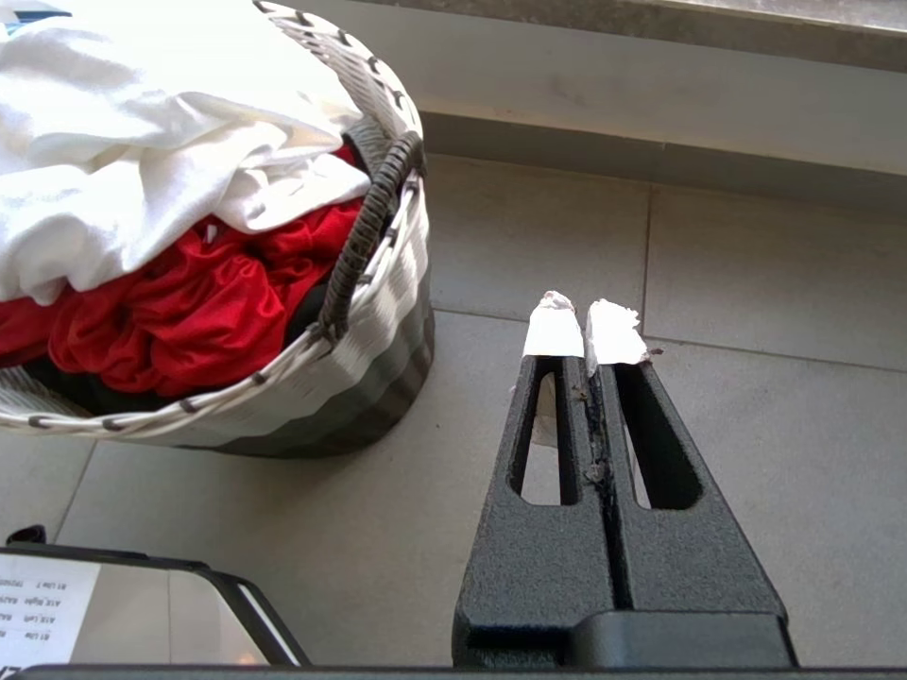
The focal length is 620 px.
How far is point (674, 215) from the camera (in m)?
0.832
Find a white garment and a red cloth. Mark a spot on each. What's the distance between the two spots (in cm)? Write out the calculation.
White garment: pixel (154, 116), depth ≈ 33.7 cm
Red cloth: pixel (175, 329), depth ≈ 36.0 cm
Difference across the image ≈ 11.6 cm
Depth difference = 36.0 - 33.7 = 2.3 cm
Distance = √(difference across the image² + depth difference²) = √(11.6² + 2.3²) = 11.8 cm
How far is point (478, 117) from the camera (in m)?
0.788
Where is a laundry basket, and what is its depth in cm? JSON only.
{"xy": [322, 402], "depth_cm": 46.7}
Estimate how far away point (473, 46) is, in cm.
68.9
